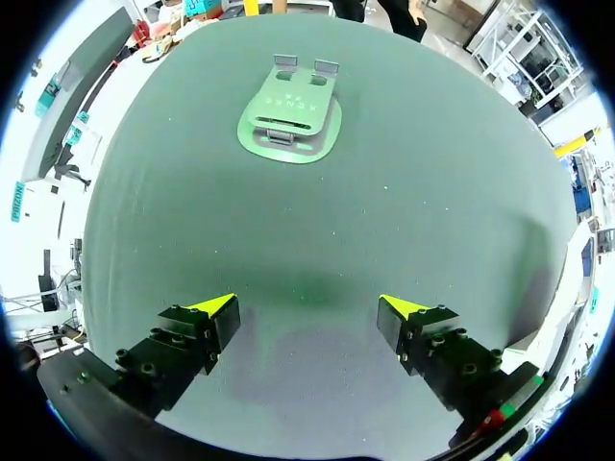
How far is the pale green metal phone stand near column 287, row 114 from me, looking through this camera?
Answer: 5.2 in
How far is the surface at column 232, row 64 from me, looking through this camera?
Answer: 6.3 in
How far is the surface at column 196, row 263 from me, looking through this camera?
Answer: 5.2 in
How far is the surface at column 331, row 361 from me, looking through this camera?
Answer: 5.0 in
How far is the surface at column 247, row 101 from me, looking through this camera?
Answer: 6.0 in
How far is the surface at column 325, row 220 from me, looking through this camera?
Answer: 5.5 in
